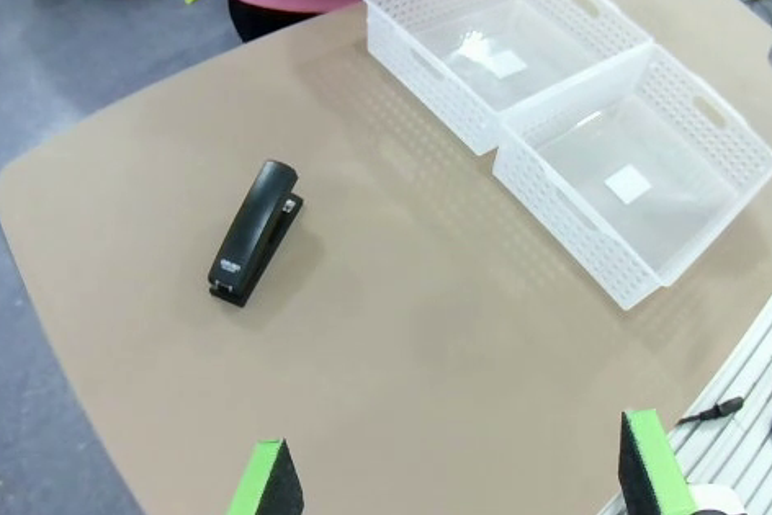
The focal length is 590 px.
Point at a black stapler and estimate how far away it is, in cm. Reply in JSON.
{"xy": [269, 210], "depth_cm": 46.7}
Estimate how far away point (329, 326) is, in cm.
48.4
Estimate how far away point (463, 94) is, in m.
0.550
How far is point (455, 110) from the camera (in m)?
0.579
